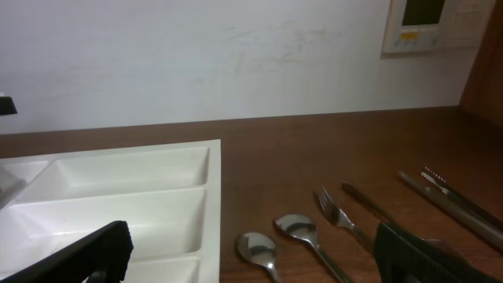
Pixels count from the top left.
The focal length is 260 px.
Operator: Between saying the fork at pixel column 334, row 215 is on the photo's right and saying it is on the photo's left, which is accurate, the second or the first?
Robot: the first
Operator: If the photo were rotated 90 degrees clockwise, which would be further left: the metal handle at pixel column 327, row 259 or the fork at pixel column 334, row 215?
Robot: the metal handle
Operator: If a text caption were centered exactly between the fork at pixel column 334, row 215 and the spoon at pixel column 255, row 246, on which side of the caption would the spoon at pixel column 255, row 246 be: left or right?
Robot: left
